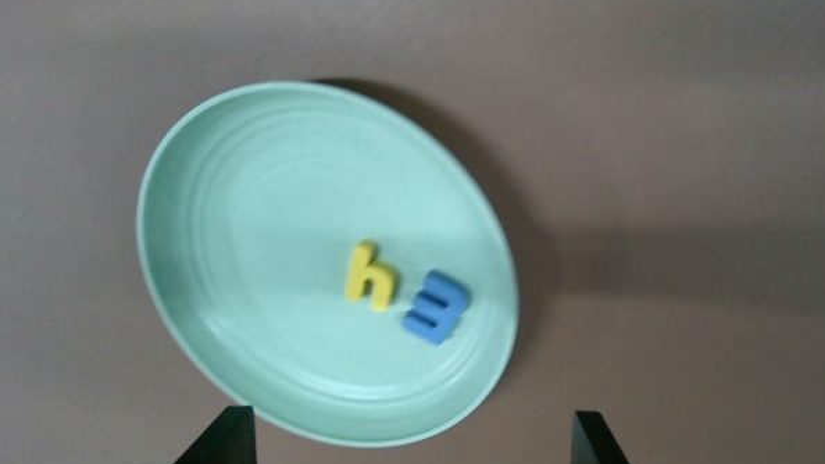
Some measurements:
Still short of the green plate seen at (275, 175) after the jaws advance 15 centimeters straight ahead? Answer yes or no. no
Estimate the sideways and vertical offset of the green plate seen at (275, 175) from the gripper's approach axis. left by 7.8 centimeters, then up by 8.2 centimeters
